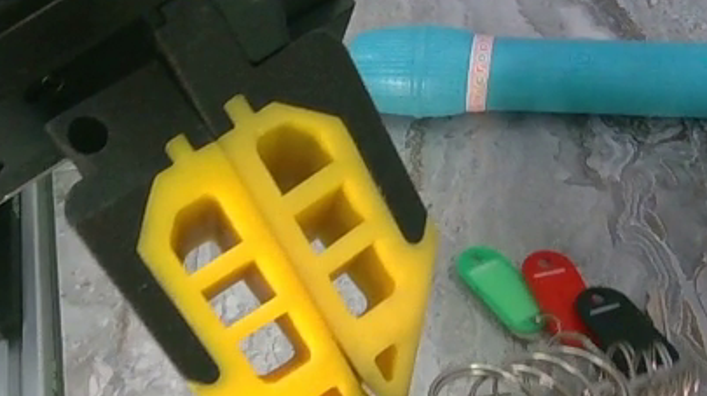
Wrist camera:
After turning the image a quarter turn clockwise, would the red tag at column 555, row 281 sit above or below the smooth teal tube? Answer in JSON. Answer: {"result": "below"}
If we keep only the pixel columns to the right of the smooth teal tube's center, is the red tag at column 555, row 281's center kept? Answer in JSON. Answer: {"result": "yes"}
If objects in the photo were listed from top to bottom, which of the smooth teal tube or the green tag at column 486, row 271 would come later? Answer in JSON. Answer: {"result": "the green tag"}
